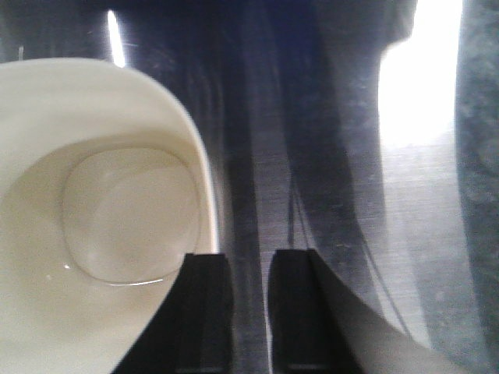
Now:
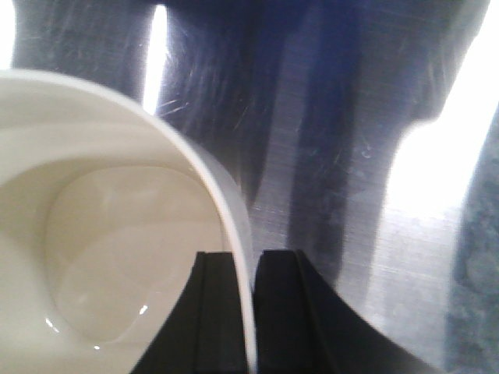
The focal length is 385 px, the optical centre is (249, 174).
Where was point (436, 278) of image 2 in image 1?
[451, 174]
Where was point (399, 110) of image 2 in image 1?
[376, 37]
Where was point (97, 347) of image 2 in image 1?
hidden
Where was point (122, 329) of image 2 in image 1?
hidden
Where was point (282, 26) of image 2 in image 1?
out of view
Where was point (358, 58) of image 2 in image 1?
out of view
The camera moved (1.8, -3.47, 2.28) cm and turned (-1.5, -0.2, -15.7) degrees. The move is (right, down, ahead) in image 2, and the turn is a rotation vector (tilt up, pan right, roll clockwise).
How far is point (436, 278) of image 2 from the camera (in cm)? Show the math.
In image 1: (451, 174)
Lens distortion: small
Corrected for the turn = (451, 174) rotated by (1.5, 0.2, 15.7) degrees = (446, 219)
Shift in y = 219 - 278 = -59 px
Pixels from centre = 219 - 174 = 45 px
Depth = (focal length · move down - pixels from centre · move ahead) / shift = (385 · (-3.47) - 45 · 2.28) / (-59) = (-1335.95 - 102.6) / (-59) = -1438.55 / (-59) = 24.4 cm
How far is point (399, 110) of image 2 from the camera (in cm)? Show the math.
In image 1: (376, 37)
Lens distortion: small
Corrected for the turn = (376, 37) rotated by (1.5, 0.2, 15.7) degrees = (413, 66)
Shift in y = 66 - 110 = -44 px
Pixels from centre = 66 - 174 = -108 px
Depth = (focal length · move down - pixels from centre · move ahead) / shift = (385 · (-3.47) - (-108) · 2.28) / (-44) = (-1335.95 - (-246.24)) / (-44) = -1089.71 / (-44) = 24.8 cm
